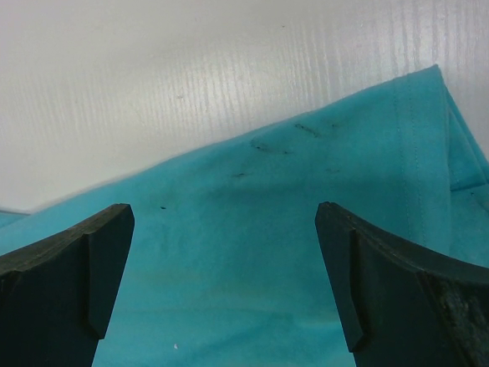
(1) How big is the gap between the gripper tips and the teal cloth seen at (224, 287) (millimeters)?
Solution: 85
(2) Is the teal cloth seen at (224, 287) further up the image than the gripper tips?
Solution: no
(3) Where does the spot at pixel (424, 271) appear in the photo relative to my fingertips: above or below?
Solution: below
